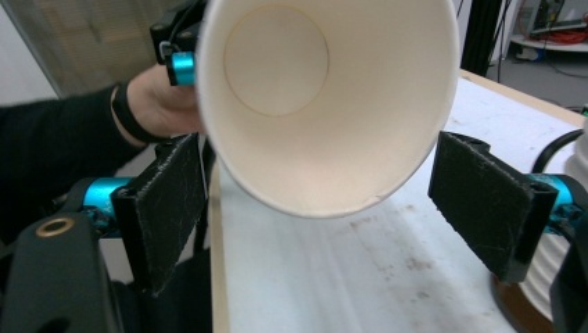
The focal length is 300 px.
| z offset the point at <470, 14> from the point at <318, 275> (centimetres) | 96.4 |
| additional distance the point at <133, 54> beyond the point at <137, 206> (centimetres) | 194.4 |
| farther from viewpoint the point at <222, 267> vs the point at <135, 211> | point at <222, 267> |
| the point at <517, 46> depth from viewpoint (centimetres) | 232.6 |
